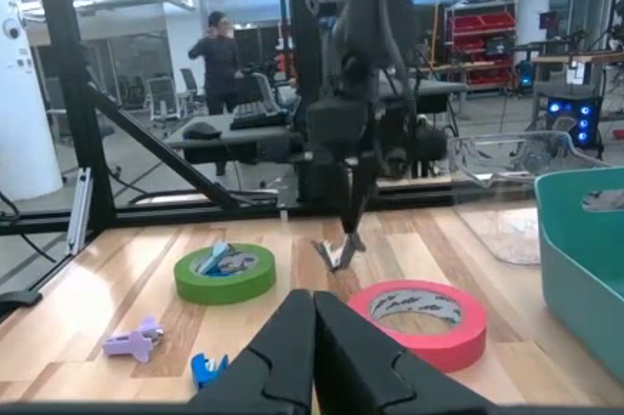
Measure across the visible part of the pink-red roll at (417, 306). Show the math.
Real size ≈ 11.6 cm
Opposite edges: (382, 282), (483, 353)
Apparent size = √((483 - 382)² + (353 - 282)²) = 123 px
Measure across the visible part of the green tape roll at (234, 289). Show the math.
Real size ≈ 11.3 cm
Opposite edges: (176, 281), (275, 269)
Apparent size = √((275 - 176)² + (281 - 269)²) = 100 px
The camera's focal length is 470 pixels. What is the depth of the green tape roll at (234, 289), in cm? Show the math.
Distance from the camera = focal length × real size / apparent size = 470 × 11.3 / 100 = 53.1 cm
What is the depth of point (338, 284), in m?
0.52
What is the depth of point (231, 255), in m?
0.57
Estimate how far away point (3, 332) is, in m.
0.49
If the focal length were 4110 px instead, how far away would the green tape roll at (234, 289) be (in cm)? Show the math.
Distance from the camera = focal length × real size / apparent size = 4110 × 11.3 / 100 = 464.4 cm
